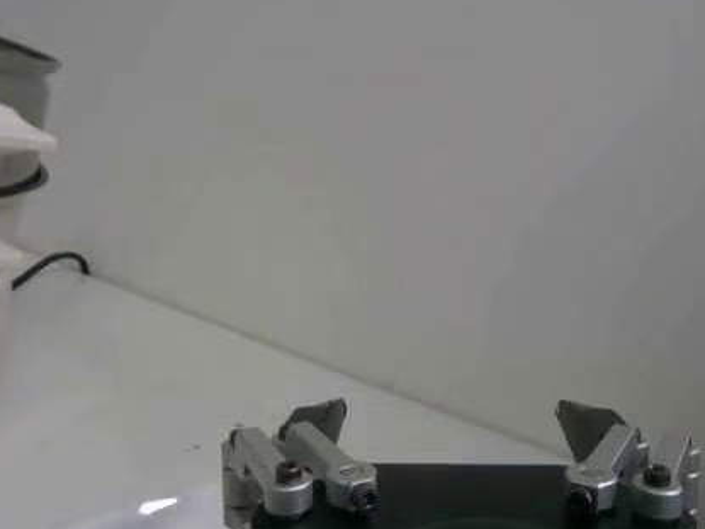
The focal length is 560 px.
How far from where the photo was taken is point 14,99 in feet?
1.021

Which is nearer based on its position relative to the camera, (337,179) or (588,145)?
(588,145)

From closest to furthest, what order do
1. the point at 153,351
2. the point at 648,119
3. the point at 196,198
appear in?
the point at 648,119 < the point at 153,351 < the point at 196,198

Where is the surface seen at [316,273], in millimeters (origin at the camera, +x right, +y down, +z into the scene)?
(-33, 9, 559)

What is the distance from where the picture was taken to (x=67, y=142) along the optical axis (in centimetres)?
62.7

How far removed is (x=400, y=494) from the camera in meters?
0.150

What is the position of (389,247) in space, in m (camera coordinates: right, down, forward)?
(0.037, -0.016, 0.531)

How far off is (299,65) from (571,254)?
0.306m

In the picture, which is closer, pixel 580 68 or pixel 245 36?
pixel 580 68

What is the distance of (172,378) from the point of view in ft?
1.570

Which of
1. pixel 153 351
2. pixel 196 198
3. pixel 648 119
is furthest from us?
pixel 196 198

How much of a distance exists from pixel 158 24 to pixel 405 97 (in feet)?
0.849

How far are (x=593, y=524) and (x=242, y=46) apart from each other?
1.725 feet

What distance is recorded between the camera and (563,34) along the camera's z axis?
17.74 inches

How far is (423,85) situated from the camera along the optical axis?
19.54 inches

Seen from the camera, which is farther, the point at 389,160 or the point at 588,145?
the point at 389,160

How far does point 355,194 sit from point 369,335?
0.454 ft

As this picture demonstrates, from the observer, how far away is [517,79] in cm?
46.8

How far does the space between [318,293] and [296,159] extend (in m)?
0.132

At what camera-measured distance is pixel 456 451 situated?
0.482 metres

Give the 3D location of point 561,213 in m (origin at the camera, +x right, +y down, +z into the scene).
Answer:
(0.185, -0.045, 0.472)

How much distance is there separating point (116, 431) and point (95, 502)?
2.72 inches

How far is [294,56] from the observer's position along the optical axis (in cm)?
53.6
